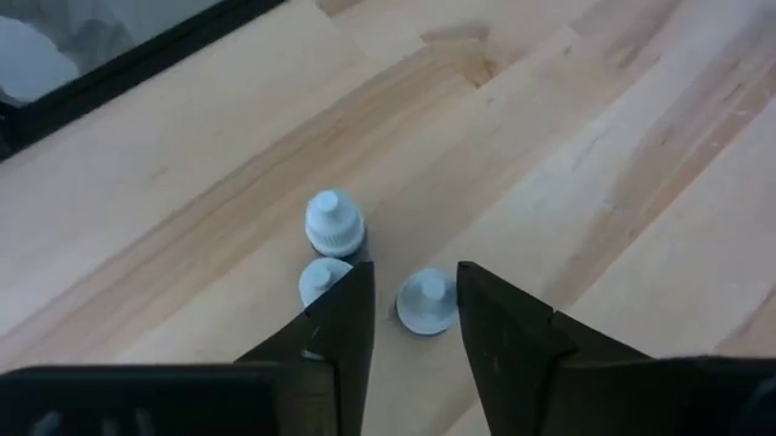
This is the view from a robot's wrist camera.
[request] To grasp the small bottle @ (335, 228), what opening width is needed?
[reply] 17 millimetres
[request] dist the white cap @ (427, 308) to the small bottle @ (335, 228)?
[reply] 39 millimetres
[request] Estimate the camera's range to the small bottle @ (335, 228).
[reply] 109 millimetres
[request] what is distance of the white cap @ (427, 308) to the camera
[reply] 122 millimetres
